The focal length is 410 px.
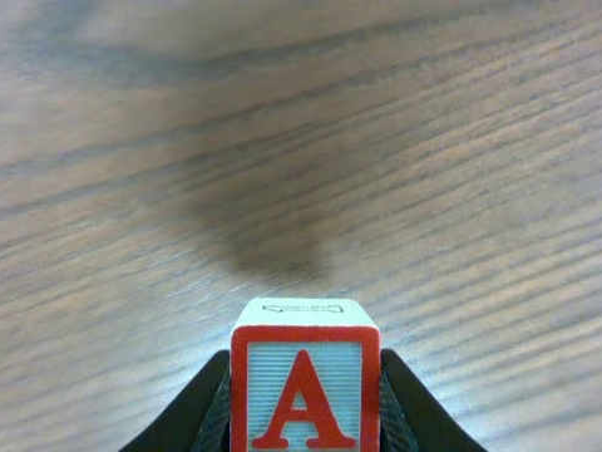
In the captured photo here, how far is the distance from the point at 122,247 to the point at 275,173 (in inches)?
2.33

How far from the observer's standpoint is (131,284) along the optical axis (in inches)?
5.59

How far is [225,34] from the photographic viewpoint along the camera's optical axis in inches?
5.41

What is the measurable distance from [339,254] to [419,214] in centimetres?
3.1

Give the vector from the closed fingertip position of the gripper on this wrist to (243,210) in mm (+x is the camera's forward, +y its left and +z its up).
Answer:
(46, 19, 39)

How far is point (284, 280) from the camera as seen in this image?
0.142 metres

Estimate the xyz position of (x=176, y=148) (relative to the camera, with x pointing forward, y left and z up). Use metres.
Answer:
(0.139, 0.043, 0.026)

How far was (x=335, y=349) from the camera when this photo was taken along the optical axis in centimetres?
7.9

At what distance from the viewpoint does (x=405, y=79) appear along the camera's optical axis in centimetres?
13.8

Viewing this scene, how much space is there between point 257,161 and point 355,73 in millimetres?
45

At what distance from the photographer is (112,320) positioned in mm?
143

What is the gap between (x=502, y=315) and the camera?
0.143 m

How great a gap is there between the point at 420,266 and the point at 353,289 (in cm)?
2.5

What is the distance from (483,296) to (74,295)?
144 millimetres

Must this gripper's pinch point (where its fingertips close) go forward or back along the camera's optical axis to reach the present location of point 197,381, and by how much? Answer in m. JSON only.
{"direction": "back", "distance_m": 0.020}

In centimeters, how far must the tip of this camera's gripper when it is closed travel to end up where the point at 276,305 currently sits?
1.6

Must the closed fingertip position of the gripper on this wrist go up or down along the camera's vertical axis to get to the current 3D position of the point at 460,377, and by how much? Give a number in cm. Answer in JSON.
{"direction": "down", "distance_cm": 2.0}

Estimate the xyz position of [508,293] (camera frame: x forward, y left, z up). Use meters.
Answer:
(0.143, -0.073, -0.024)

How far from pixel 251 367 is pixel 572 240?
125 mm

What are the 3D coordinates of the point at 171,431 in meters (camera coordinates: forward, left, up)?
(0.059, 0.019, -0.030)

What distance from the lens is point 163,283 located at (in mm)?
142

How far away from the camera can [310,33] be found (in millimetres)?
137
